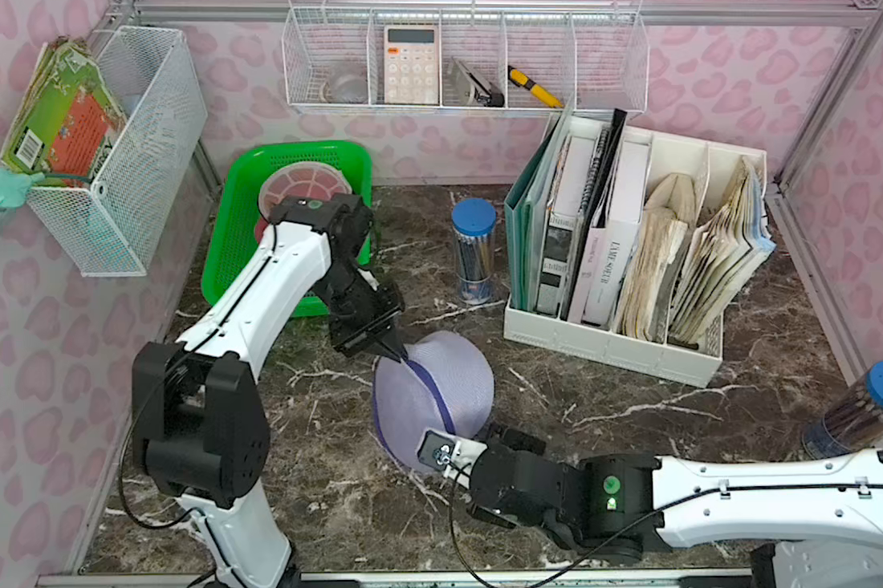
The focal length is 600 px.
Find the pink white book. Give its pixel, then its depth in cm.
(611, 248), 85.6 cm
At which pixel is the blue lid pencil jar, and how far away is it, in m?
(474, 219), 0.904 m
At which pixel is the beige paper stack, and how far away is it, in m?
(642, 312), 0.894 m
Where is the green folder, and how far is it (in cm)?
(525, 199), 76.6 cm
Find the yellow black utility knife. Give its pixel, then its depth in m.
(516, 75), 1.011 m
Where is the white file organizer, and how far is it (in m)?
(640, 242), 0.871 m
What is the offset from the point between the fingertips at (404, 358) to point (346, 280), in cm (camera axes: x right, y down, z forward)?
-5.8, -11.4, -10.4
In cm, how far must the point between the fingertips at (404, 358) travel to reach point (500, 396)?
20.1
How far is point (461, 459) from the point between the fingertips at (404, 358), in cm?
22.1
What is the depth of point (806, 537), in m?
0.458
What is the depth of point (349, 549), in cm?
80.4
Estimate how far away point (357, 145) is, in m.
1.190
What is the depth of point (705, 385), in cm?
93.7
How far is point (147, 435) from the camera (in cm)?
48.6
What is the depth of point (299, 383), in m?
0.957
